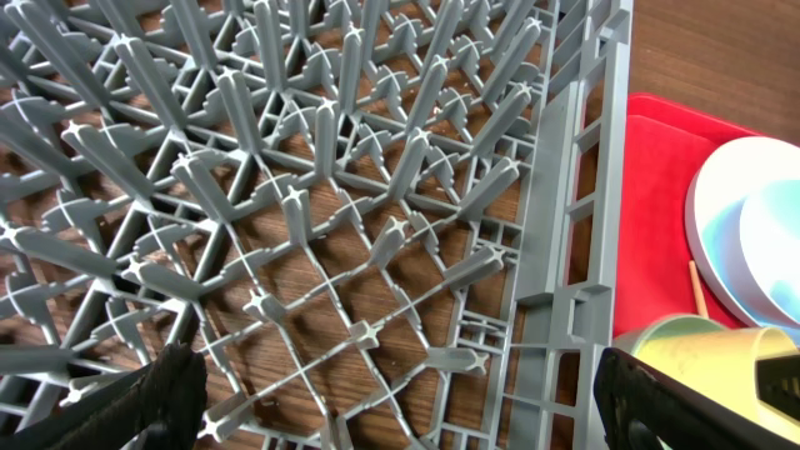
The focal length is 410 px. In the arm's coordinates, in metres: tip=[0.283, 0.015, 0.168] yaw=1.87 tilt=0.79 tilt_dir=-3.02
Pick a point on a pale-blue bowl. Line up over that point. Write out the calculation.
Pale-blue bowl: at (778, 244)
Where the gripper would land: (350, 362)
Error right in the image ≈ 0.363 m
Error up in the image ≈ 0.099 m
Image right, in the arm's axes = (cos(yaw), sin(yaw)) = (cos(1.87), sin(1.87)) = (-0.295, 0.956)
Image up, in the arm's axes = (-sin(yaw), cos(yaw)) = (-0.956, -0.295)
Move = error right × image right + error up × image up = 0.363 × (-0.295, 0.956) + 0.099 × (-0.956, -0.295) = (-0.202, 0.318) m
Goal = tip + move = (0.283, 0.015) + (-0.202, 0.318) = (0.081, 0.333) m
Length of the move = √((-0.202)² + 0.318²) = 0.377 m
Lined up already (within 0.02 m)? 0.377 ≥ 0.02, so no
